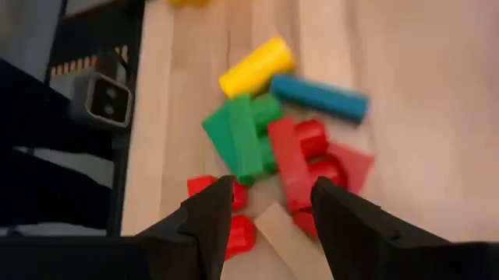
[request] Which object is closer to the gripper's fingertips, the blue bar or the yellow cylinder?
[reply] the blue bar
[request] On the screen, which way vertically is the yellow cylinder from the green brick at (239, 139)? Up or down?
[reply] up
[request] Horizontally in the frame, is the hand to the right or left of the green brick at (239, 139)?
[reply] right
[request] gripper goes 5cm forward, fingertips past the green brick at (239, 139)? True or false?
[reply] false
